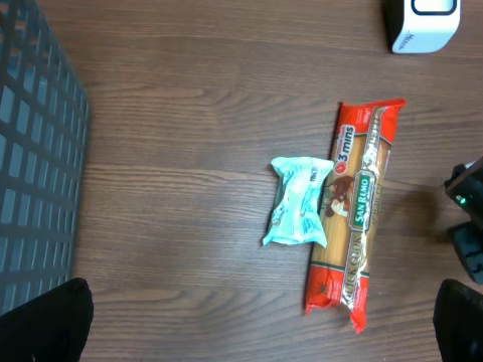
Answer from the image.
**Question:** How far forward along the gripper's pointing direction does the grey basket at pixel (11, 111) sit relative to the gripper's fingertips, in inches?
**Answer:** 7.1 inches

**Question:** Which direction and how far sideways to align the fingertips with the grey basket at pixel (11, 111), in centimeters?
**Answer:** Left by 19.4 centimeters

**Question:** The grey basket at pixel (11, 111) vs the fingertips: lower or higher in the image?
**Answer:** Higher

